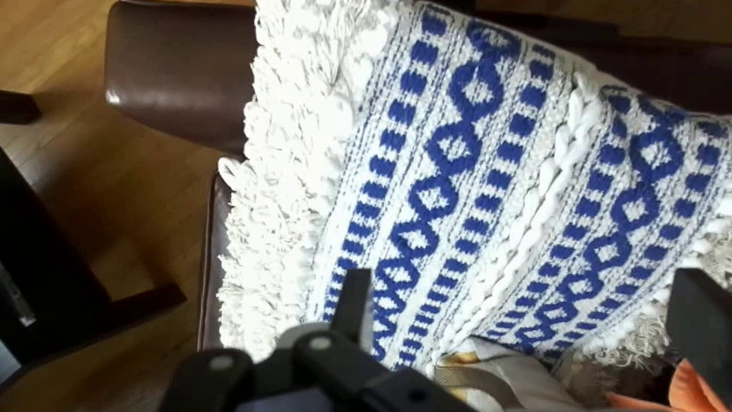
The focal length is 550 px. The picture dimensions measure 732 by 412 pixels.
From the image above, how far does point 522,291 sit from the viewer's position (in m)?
0.447

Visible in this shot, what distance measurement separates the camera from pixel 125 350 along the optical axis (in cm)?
131.4

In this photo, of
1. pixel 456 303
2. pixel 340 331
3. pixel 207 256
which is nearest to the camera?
pixel 340 331

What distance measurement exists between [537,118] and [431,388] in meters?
0.323

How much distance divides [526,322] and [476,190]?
0.154 metres

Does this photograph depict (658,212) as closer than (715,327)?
No

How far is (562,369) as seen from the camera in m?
0.535

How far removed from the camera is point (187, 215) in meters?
1.230

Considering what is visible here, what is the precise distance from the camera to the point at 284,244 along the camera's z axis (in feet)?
1.556

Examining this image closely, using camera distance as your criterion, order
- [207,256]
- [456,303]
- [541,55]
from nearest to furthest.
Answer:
[541,55] → [456,303] → [207,256]

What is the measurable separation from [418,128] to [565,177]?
112 mm

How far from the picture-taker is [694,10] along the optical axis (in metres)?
1.024

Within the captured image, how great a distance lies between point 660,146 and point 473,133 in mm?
138

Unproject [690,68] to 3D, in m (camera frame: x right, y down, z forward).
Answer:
(0.288, -0.122, 0.472)

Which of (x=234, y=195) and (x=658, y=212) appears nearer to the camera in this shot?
(x=658, y=212)

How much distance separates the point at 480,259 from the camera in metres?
0.432

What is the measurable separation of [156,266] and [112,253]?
0.332ft

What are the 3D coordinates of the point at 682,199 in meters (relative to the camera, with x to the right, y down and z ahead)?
(0.237, -0.005, 0.395)

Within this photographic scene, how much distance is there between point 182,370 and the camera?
108 millimetres

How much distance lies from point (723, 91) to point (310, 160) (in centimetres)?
36.7

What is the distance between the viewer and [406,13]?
1.230 ft

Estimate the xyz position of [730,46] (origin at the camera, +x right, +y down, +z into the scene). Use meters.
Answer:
(0.325, -0.143, 0.473)

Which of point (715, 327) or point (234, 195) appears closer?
point (715, 327)
